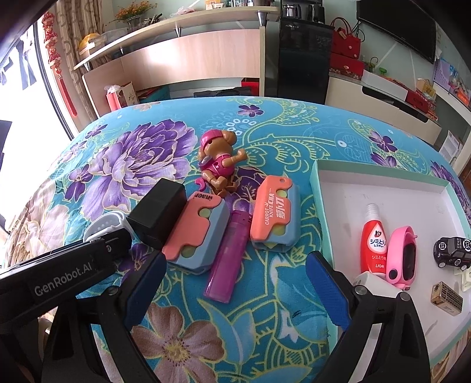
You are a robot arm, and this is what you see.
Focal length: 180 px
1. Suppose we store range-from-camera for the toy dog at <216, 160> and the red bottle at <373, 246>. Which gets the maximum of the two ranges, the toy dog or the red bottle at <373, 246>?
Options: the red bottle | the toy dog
the toy dog
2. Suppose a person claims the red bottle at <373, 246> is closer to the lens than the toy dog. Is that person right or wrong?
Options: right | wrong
right
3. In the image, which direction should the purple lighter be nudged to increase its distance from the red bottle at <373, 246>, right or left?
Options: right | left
left
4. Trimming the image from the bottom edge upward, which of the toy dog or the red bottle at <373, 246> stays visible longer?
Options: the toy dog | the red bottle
the toy dog
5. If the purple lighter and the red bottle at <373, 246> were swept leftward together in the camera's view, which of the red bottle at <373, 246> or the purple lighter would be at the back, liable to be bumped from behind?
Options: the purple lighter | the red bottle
the red bottle
